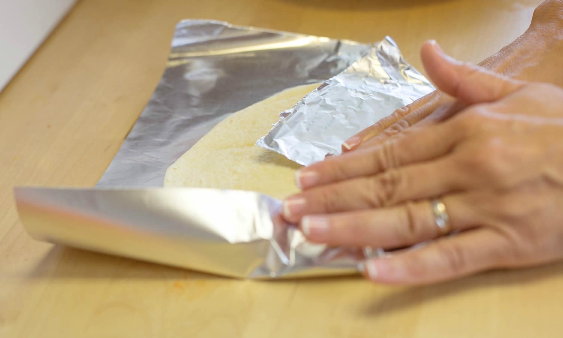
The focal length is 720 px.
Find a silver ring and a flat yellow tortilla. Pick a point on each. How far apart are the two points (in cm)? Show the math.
Silver ring: pixel (441, 217), depth ≈ 39.5 cm
Flat yellow tortilla: pixel (241, 151), depth ≈ 52.1 cm
Difference across the image ≈ 12.3 cm
Depth difference = 52.1 - 39.5 = 12.6 cm
Straight-line distance = sqrt(difference across the image^2 + depth difference^2) = sqrt(12.3^2 + 12.6^2) = 17.6 cm
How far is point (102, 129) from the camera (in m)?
0.57
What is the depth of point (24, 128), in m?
0.58
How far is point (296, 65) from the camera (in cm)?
61.1
